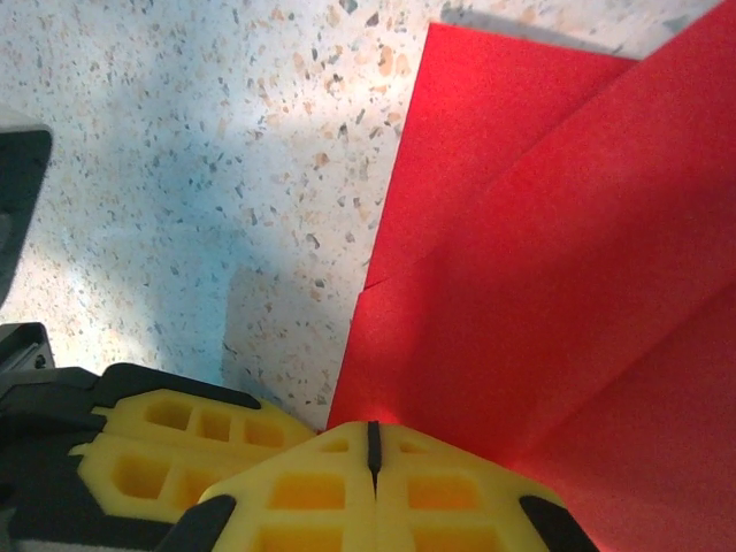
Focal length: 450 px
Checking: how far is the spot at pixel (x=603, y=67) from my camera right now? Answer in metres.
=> about 0.069 m
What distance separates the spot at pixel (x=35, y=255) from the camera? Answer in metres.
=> about 0.216 m
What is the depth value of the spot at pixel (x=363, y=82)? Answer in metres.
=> about 0.094 m
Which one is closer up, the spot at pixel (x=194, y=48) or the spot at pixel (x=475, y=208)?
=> the spot at pixel (x=475, y=208)
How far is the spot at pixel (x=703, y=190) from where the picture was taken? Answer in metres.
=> about 0.063 m
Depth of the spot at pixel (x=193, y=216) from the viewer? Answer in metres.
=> about 0.137 m
